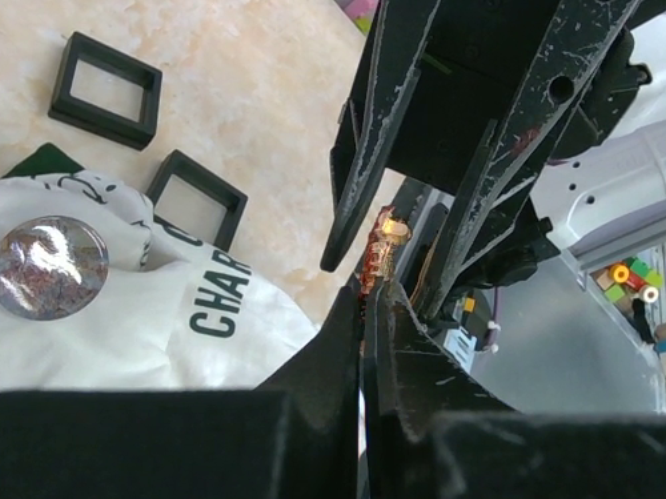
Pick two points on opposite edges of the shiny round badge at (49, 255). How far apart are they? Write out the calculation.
Physical size ≈ 4.3 cm
Edges: (49, 216), (49, 320)
Size in pixels = 320 - 216 = 104 px
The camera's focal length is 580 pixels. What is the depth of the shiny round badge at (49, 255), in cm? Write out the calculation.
Depth = focal length × physical size / size in pixels = 580 × 4.3 / 104 = 24.0 cm
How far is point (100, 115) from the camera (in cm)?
40.5
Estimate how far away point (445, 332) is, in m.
0.598
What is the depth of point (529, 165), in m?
0.203
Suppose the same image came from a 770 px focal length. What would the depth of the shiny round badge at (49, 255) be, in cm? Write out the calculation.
Depth = focal length × physical size / size in pixels = 770 × 4.3 / 104 = 31.8 cm
